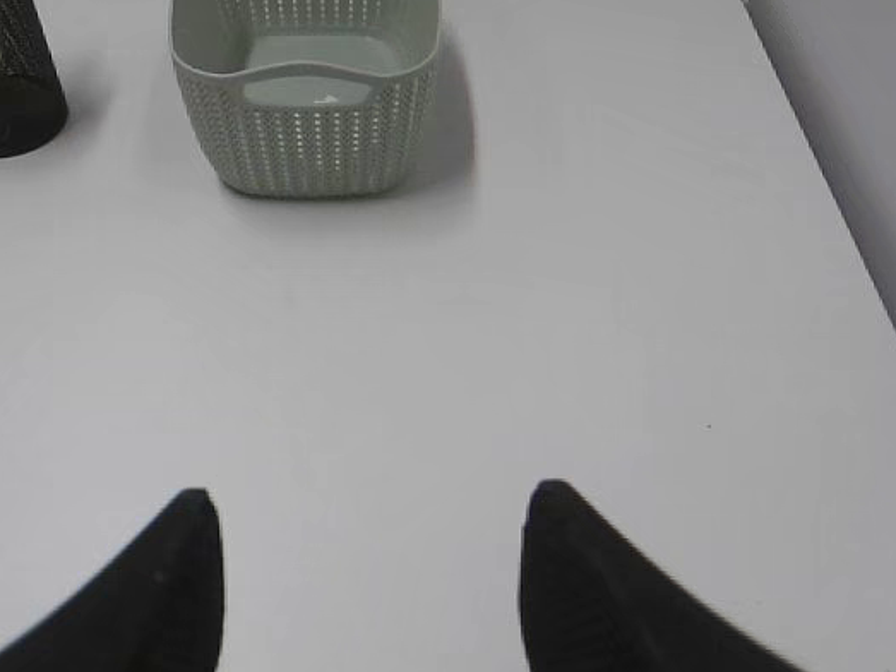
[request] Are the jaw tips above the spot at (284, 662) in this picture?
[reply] Yes.
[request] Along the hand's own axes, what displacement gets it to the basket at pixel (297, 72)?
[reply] Move the gripper 3.5 centimetres left, 3.5 centimetres up and 36.5 centimetres forward.
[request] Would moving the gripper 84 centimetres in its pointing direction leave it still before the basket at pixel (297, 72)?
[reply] No.
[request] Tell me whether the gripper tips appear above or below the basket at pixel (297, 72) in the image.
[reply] In the image, the gripper tips are below the basket at pixel (297, 72).
